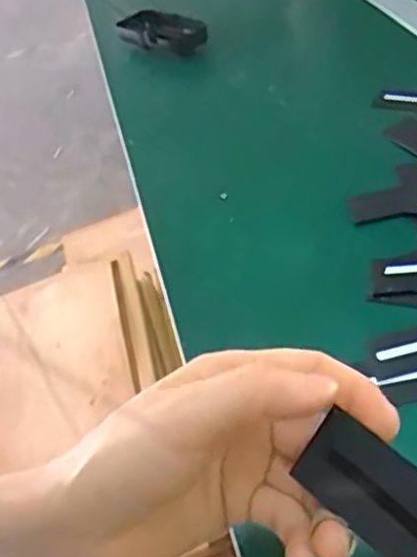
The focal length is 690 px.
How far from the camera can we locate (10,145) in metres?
2.350

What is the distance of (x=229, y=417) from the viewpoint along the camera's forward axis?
236 millimetres

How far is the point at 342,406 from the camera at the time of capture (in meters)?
0.244

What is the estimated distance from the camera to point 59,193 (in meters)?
2.223

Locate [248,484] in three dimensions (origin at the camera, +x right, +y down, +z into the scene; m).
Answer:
(0.016, 0.080, 0.275)

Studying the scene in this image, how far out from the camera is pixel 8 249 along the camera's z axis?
6.940 feet

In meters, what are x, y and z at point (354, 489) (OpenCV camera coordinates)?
(0.050, 0.072, 0.238)

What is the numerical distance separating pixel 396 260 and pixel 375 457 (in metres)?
0.192

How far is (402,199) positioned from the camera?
0.457m

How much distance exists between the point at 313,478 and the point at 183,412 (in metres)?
0.053

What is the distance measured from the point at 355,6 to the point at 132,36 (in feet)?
0.881

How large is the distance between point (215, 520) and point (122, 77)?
62.3cm

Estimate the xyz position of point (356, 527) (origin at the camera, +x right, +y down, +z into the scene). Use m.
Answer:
(0.050, 0.084, 0.234)

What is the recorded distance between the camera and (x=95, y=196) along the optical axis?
221.4 cm

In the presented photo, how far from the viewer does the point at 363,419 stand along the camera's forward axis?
9.47 inches

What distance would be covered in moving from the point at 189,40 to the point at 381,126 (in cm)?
31.8

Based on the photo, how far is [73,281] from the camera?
115.5 centimetres
